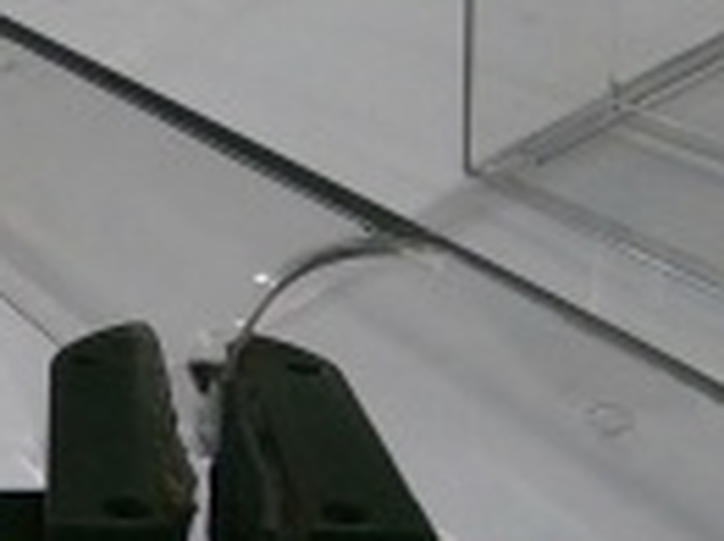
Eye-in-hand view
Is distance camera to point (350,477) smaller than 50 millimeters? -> no
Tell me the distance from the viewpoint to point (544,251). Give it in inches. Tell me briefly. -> Point (544,251) sits 11 inches from the camera.
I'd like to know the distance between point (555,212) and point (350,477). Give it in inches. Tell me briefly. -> A straight line from point (555,212) to point (350,477) would be 8 inches long.
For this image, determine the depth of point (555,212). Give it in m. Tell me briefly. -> Point (555,212) sits 0.28 meters from the camera.
